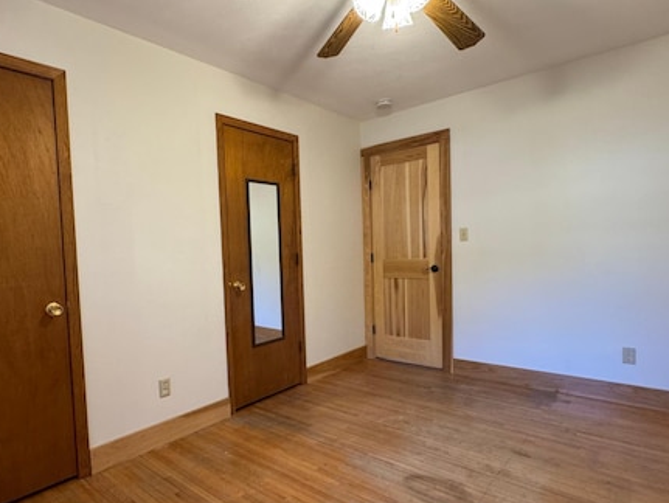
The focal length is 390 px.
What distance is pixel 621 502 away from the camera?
186 centimetres

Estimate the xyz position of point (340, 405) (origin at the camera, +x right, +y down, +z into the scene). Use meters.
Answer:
(0.03, 1.19, 2.95)

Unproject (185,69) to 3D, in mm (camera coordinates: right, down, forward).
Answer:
(-1004, -1203, 2583)

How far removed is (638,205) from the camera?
9.72ft

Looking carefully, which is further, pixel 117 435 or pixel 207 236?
pixel 207 236

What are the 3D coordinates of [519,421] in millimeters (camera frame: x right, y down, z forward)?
(1221, 1152, 2701)

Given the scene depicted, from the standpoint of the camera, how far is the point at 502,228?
3.49 m

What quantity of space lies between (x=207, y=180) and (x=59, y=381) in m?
1.52

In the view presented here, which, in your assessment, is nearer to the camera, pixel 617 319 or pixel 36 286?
pixel 36 286

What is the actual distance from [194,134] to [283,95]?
101cm

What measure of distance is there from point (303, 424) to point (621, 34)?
10.8 feet

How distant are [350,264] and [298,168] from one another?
1.15m

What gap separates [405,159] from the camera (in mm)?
3972

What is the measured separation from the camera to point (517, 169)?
3.43 meters

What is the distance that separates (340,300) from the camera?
390 centimetres

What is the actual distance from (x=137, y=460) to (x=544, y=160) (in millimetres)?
3603

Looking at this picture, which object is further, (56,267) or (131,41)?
(131,41)

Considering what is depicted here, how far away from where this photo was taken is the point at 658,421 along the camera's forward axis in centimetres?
270

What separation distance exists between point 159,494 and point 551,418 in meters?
2.51

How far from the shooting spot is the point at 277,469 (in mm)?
2082

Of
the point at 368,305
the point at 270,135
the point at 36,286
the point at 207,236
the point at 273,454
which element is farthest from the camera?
the point at 368,305

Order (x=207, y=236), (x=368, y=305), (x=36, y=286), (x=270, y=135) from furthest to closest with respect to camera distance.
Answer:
(x=368, y=305) → (x=270, y=135) → (x=207, y=236) → (x=36, y=286)

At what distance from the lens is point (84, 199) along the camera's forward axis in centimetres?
204
